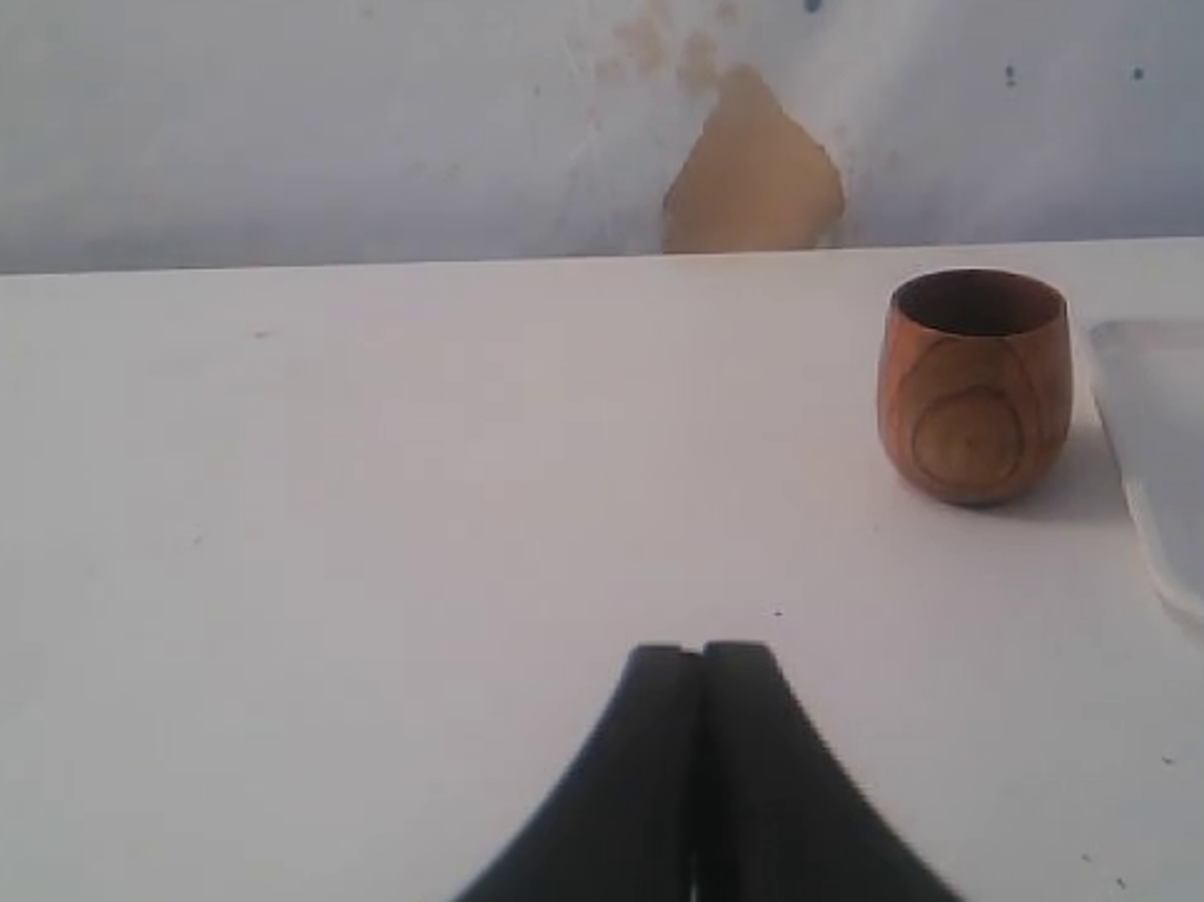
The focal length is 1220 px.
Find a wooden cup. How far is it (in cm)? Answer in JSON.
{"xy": [973, 372], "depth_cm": 45.1}
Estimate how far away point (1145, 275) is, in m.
0.68
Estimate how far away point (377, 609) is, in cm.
43.7
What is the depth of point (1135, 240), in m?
0.72
